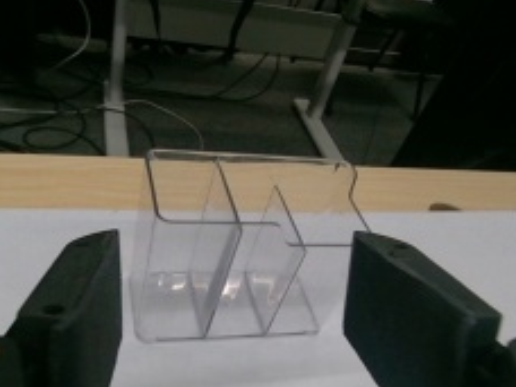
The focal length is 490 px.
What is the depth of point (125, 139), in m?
1.476
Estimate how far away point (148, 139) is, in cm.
154.2
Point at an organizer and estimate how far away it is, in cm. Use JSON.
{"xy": [204, 243], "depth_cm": 27.0}
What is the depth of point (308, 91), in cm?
198.9
